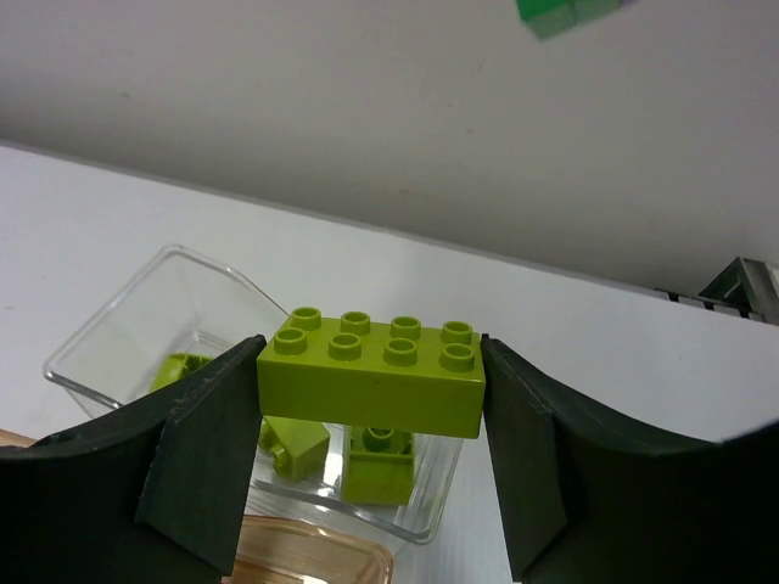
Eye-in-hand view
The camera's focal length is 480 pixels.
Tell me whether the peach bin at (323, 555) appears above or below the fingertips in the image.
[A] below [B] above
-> [A] below
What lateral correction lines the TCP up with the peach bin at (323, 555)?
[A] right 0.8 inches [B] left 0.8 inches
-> [B] left 0.8 inches
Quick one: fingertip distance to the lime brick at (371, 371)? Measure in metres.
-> 0.021 metres
